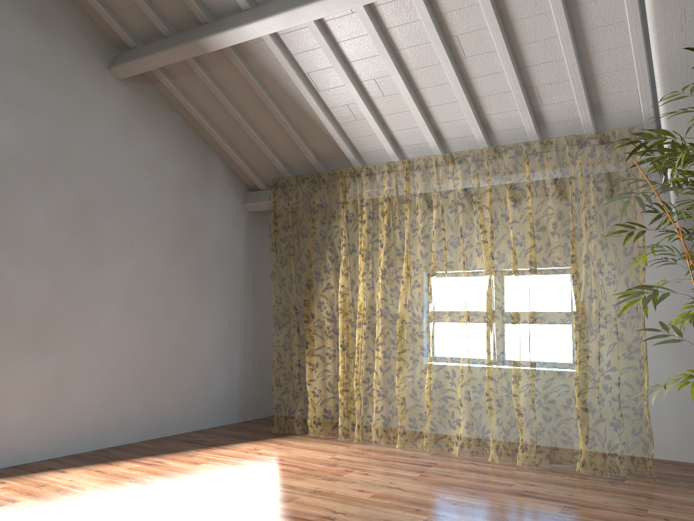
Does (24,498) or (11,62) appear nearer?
(24,498)

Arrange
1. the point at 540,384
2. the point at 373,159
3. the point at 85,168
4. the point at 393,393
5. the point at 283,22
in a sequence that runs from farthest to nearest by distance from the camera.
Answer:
the point at 393,393 > the point at 540,384 > the point at 373,159 > the point at 85,168 > the point at 283,22

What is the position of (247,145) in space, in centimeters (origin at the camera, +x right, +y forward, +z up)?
(-101, 613, 117)

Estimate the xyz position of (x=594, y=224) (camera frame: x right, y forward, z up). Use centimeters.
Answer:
(463, 1126, 67)

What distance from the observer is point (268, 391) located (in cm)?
693

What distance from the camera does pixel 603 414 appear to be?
1071 cm

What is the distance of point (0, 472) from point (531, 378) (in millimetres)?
15119

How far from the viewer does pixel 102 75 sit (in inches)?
205

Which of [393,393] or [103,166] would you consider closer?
[103,166]

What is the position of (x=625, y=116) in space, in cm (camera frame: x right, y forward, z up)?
(213, 461, 110)

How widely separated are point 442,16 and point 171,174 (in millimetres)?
2985

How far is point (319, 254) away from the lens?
16341mm

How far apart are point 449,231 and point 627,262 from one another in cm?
404

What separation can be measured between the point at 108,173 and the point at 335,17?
2.37 m

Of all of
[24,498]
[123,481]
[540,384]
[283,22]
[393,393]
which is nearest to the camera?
[24,498]

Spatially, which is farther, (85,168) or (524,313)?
(524,313)

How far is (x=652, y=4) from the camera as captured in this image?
10.5 ft

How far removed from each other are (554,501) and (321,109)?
3569 millimetres

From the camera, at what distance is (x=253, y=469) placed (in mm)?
4399

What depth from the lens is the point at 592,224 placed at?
1104cm

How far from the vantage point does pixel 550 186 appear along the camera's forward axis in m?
12.1

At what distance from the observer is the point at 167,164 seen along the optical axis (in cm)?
578

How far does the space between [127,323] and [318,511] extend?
2726mm
